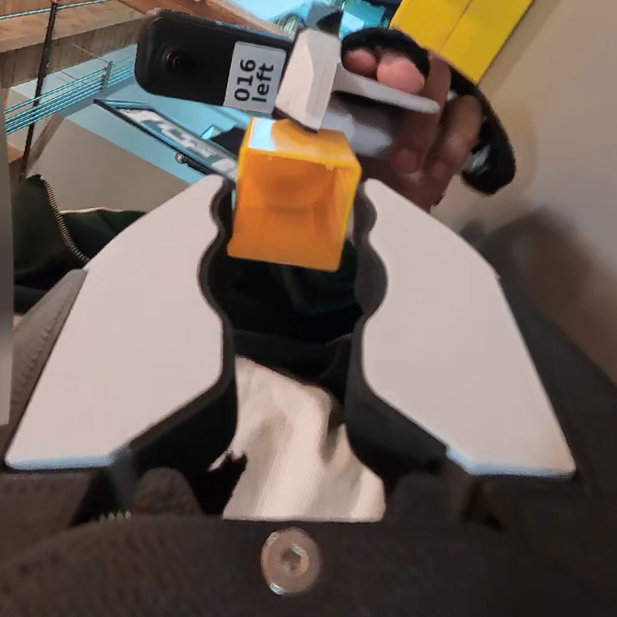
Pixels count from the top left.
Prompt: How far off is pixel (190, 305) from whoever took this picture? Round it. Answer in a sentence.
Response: Pixel (190, 305) sits about 9 cm away.

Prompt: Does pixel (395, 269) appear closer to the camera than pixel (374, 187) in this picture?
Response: yes

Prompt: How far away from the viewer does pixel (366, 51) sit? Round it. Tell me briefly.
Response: Approximately 20 cm.

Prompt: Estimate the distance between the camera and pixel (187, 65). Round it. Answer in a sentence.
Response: The camera is 25 cm from pixel (187, 65).

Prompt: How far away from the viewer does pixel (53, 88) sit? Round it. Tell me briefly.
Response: 417 cm.

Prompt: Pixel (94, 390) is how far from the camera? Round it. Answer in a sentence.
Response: That's 7 cm.

